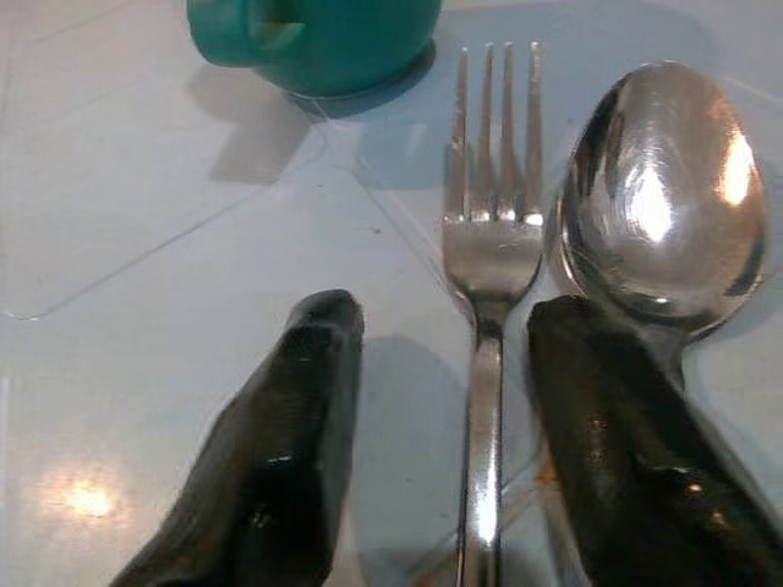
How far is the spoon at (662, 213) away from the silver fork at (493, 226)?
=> 3.6 centimeters.
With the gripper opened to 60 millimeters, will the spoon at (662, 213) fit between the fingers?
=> Yes.
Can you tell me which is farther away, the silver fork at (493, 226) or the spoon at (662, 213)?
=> The silver fork.
